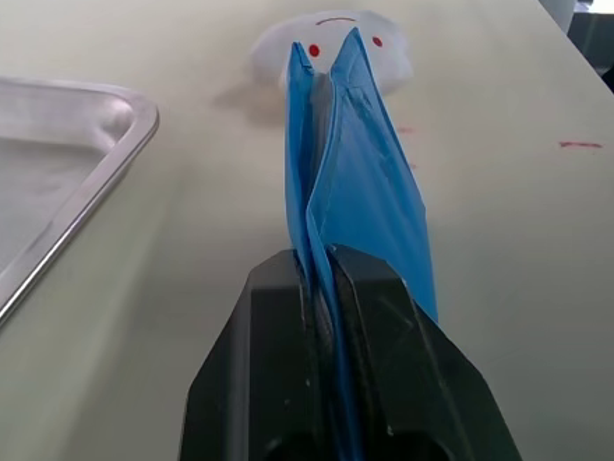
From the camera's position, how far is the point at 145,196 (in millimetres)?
251

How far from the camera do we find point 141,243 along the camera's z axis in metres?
0.223

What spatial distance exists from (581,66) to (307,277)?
36.0cm

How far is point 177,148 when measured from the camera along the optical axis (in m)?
0.286

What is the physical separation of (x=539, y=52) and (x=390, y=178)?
302 millimetres

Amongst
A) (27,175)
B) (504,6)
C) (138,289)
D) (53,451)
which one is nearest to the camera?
(53,451)

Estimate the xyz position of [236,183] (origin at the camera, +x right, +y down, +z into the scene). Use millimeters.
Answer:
(-34, -22, 258)

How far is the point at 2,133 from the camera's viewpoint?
28.5 cm

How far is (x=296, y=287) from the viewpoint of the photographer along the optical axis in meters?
0.076

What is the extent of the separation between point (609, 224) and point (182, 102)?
235mm

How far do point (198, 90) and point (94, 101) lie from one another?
0.083 meters

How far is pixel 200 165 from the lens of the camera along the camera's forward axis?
27.1 cm

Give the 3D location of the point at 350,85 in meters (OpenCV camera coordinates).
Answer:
(0.011, -0.038, 0.144)

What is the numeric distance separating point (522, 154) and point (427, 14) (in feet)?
0.755

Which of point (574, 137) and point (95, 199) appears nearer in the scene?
point (95, 199)

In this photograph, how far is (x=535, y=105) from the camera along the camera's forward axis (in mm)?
325

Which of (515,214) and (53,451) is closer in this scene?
(53,451)

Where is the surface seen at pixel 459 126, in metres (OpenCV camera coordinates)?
(0.083, -0.057, 0.307)

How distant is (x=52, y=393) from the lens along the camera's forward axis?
0.167 meters

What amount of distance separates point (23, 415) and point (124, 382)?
3.1 centimetres

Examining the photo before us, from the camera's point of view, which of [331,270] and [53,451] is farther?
[53,451]

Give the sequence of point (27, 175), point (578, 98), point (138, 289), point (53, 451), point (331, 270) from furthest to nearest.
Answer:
1. point (578, 98)
2. point (27, 175)
3. point (138, 289)
4. point (53, 451)
5. point (331, 270)

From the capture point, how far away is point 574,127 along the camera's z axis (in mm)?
304
